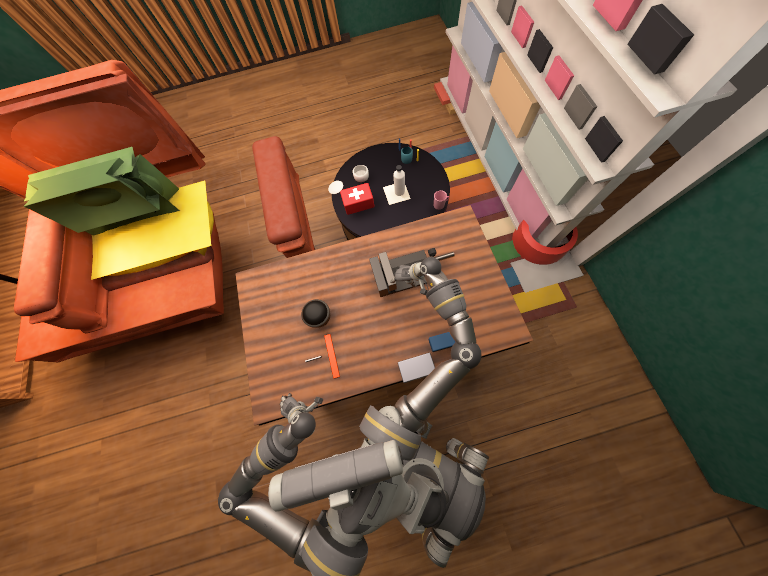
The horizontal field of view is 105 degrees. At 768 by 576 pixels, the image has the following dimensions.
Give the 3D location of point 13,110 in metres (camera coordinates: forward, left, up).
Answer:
(1.497, 1.896, 0.908)

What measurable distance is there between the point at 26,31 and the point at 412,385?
420.2cm

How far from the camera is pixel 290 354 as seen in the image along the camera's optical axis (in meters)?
1.270

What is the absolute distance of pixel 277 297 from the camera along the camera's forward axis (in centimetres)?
136.1

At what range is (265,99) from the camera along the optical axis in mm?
2960

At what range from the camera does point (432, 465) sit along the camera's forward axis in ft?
4.260

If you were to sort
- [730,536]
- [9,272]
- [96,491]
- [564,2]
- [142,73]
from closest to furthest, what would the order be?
[564,2], [730,536], [96,491], [9,272], [142,73]

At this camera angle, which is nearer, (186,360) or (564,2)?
(564,2)

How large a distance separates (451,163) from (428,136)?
37.5 cm

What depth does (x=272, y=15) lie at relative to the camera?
282.2cm

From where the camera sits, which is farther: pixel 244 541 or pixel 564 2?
pixel 244 541

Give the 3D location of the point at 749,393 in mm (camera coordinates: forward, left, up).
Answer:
(1353, -1690, -488)

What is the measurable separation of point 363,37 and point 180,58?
1.873m

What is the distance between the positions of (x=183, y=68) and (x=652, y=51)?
3.771 metres

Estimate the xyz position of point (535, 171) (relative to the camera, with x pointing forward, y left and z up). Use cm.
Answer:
(186.2, -96.4, 74.1)

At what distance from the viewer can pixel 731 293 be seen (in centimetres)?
130.8

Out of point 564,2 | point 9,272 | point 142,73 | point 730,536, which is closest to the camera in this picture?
point 564,2

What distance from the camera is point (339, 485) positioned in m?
0.738

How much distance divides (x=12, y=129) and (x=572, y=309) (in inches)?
139.07

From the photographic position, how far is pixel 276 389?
1226mm

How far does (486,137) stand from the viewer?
7.578ft

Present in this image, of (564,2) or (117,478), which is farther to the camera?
(117,478)

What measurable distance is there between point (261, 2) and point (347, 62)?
0.865 m
